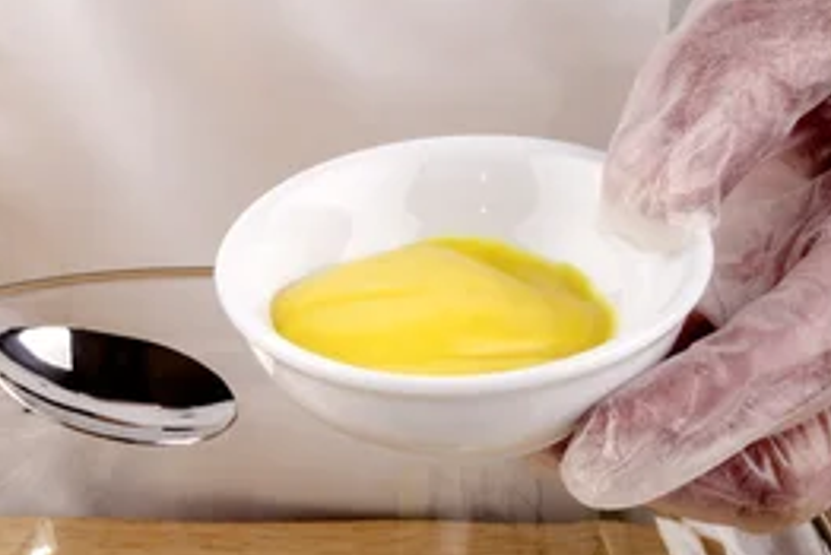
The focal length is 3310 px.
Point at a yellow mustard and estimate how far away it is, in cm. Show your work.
Position in the image: (445, 309)
Endpoints: (274, 312), (610, 309)
Size in the image = √((610 − 274)² + (312 − 309)²) = 336 px
Physical size ≈ 5.9 cm
Distance = focal length × physical size / size in the image = 3310 × 5.9 / 336 = 58.1 cm
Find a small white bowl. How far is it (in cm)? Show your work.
Position in the image: (432, 210)
Endpoints: (217, 267), (693, 299)
Size in the image = √((693 − 217)² + (299 − 267)²) = 477 px
Physical size ≈ 8.7 cm
Distance = focal length × physical size / size in the image = 3310 × 8.7 / 477 = 60.4 cm
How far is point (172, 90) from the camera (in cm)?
74.7
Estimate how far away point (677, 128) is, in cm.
60.0
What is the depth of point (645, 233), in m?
0.596
